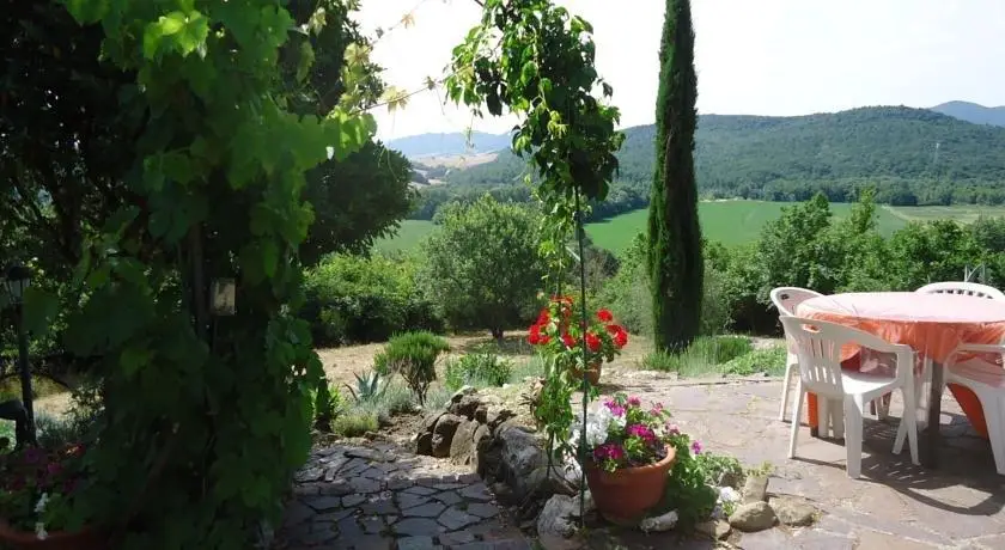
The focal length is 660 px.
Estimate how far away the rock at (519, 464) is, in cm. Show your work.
Opposite edges: (519, 426), (528, 495)
Physical span ≈ 34.2 cm
Apparent span = √((528 - 519)² + (495 - 426)²) = 70 px
Distance from the camera = focal length · physical span / apparent span = 660 · 34.2 / 70 = 322.5 cm
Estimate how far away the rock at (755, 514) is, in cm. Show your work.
Opposite edges: (728, 522), (774, 512)
Physical span ≈ 18.9 cm
Apparent span = √((774 - 728)² + (522 - 512)²) = 47 px
Distance from the camera = focal length · physical span / apparent span = 660 · 18.9 / 47 = 265.4 cm
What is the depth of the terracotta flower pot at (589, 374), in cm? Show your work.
Opposite edges: (570, 370), (601, 370)
Physical span ≈ 23.8 cm
Apparent span = 601 - 570 = 31 px
Distance from the camera = focal length · physical span / apparent span = 660 · 23.8 / 31 = 506.7 cm
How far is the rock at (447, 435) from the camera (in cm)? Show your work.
Opposite edges: (451, 413), (435, 457)
Physical span ≈ 27.8 cm
Apparent span = √((451 - 435)² + (457 - 413)²) = 47 px
Distance from the camera = focal length · physical span / apparent span = 660 · 27.8 / 47 = 390.4 cm
